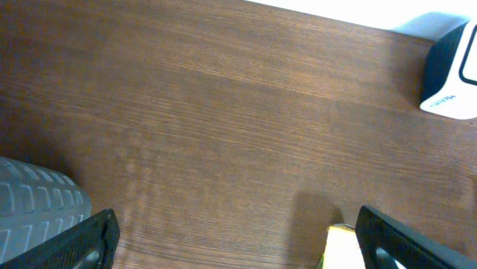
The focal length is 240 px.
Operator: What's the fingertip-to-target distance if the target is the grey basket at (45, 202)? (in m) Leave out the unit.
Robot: 0.223
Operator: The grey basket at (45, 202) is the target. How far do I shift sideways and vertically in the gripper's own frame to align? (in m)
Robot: 0.180 left, 0.083 down
